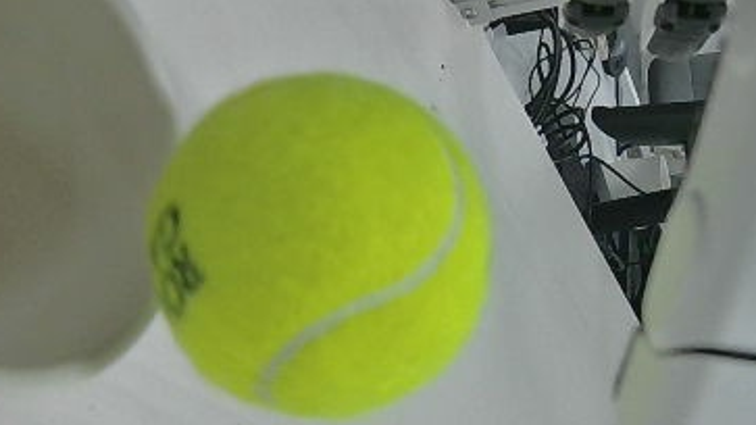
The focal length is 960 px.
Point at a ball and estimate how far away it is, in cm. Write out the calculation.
Pixel: (321, 213)
Edge pixels: (148, 245), (488, 245)
Apparent span = 488 − 148 = 340 px
Physical span ≈ 5.8 cm
Distance = focal length × physical span / apparent span = 960 × 5.8 / 340 = 16.4 cm
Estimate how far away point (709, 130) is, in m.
0.088
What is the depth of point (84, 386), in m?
0.307
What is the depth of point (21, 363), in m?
0.187
